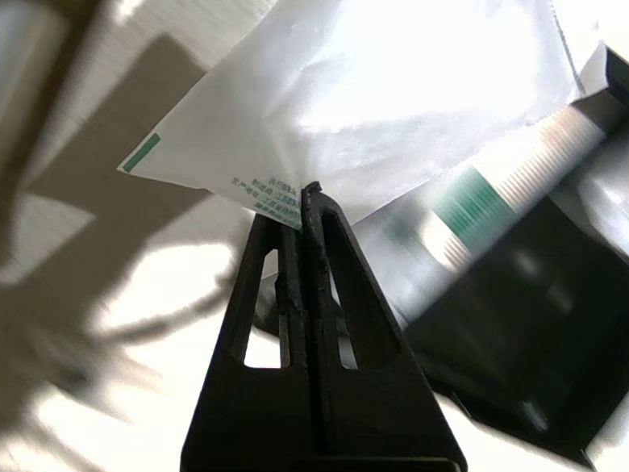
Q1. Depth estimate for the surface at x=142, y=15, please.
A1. Its depth is about 9.2 inches.

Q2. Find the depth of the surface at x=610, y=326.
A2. 12.2 inches.

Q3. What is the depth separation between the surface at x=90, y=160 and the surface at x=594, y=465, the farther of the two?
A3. 4.5 inches farther.

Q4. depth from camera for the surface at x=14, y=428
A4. It's 9.4 inches away.

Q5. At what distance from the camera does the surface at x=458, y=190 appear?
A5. The camera is 10.4 inches from the surface at x=458, y=190.

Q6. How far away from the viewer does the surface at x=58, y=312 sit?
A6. Roughly 9.3 inches.

